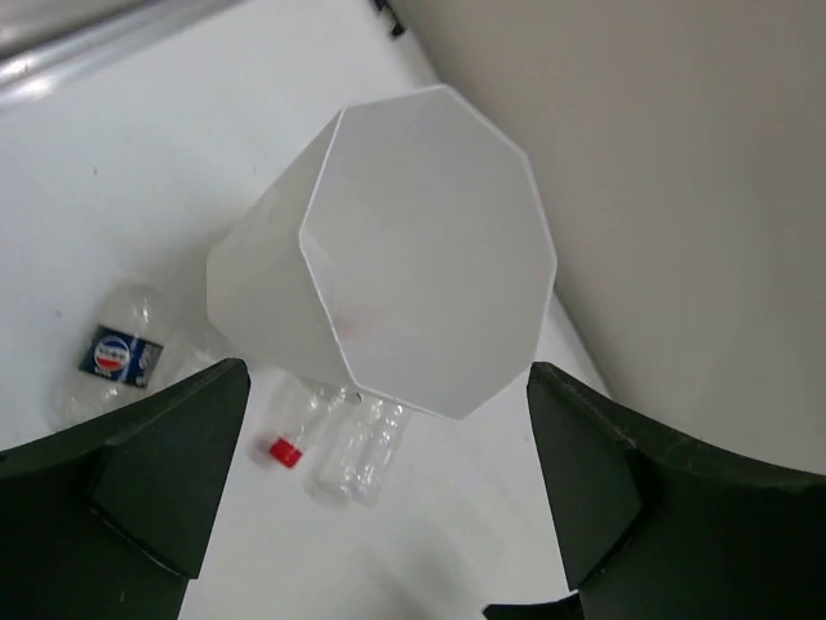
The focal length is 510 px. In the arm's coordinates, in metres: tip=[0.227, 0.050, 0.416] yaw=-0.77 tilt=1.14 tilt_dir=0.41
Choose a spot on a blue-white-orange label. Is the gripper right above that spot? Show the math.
Blue-white-orange label: pixel (121, 358)
Going straight down, the gripper lands at: (130, 370)
Error right in the picture ~ -0.007 m
Error up in the picture ~ 0.010 m
Picture right, in the arm's axes = (cos(yaw), sin(yaw)) = (cos(-0.77), sin(-0.77)) = (0.718, -0.696)
Picture up, in the arm's axes = (-sin(yaw), cos(yaw)) = (0.696, 0.718)
Move = error right * picture right + error up * picture up = -0.007 * (0.718, -0.696) + 0.010 * (0.696, 0.718) = (0.002, 0.012) m
Target = tip + move = (0.227, 0.050) + (0.002, 0.012) = (0.229, 0.062) m
Length of the move = sqrt(0.002**2 + 0.012**2) = 0.012 m
Lined up (within 0.02 m)? 0.012 < 0.02, so yes
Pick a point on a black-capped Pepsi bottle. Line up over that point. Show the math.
Black-capped Pepsi bottle: pixel (136, 322)
Going straight down, the gripper lands at: (130, 370)
Error right in the picture ~ 0.002 m
Error up in the picture ~ 0.041 m
Picture right, in the arm's axes = (cos(yaw), sin(yaw)) = (cos(-0.77), sin(-0.77)) = (0.718, -0.696)
Picture up, in the arm's axes = (-sin(yaw), cos(yaw)) = (0.696, 0.718)
Move = error right * picture right + error up * picture up = 0.002 * (0.718, -0.696) + 0.041 * (0.696, 0.718) = (0.030, 0.028) m
Target = tip + move = (0.227, 0.050) + (0.030, 0.028) = (0.257, 0.078) m
Length of the move = sqrt(0.030**2 + 0.028**2) = 0.041 m
Lined up to begin with (within 0.02 m)? 0.041 >= 0.02, so no
